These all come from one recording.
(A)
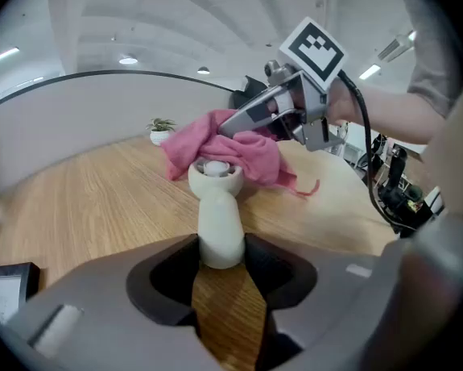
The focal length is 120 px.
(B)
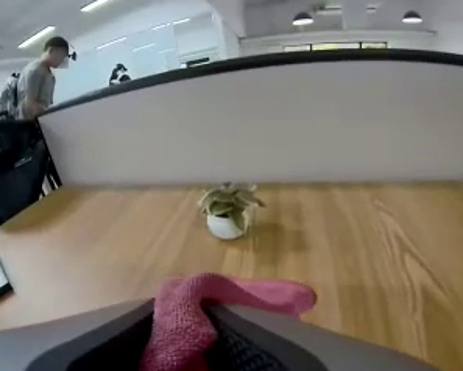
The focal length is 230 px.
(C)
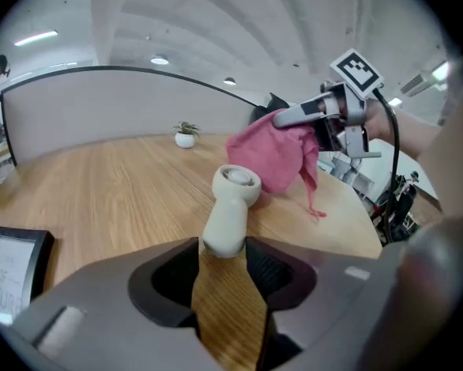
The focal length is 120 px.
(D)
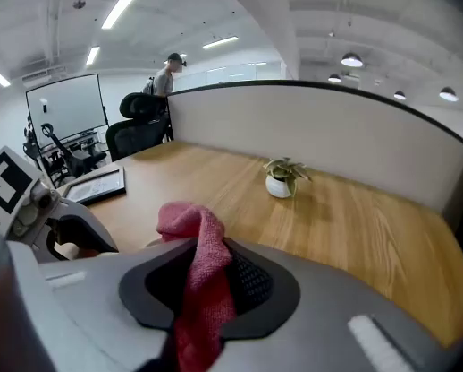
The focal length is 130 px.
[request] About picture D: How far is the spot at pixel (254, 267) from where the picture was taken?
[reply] About 0.072 m
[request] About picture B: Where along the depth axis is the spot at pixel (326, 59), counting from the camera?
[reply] About 0.412 m
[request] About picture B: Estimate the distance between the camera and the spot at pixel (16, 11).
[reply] About 3.137 m
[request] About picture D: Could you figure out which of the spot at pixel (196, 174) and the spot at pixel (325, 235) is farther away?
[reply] The spot at pixel (196, 174)
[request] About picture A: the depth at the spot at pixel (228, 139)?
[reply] About 0.148 m
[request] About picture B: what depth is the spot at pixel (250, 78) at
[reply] About 0.445 m
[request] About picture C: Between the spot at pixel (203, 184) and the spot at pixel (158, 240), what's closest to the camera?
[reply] The spot at pixel (158, 240)
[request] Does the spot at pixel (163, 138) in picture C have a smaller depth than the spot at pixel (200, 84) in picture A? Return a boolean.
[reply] True
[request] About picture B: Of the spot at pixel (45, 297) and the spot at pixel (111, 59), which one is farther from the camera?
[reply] The spot at pixel (111, 59)
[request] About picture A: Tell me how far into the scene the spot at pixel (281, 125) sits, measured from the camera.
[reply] About 0.163 m
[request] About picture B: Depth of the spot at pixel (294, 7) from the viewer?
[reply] About 5.820 m
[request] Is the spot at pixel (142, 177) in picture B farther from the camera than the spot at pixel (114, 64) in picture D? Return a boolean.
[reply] False
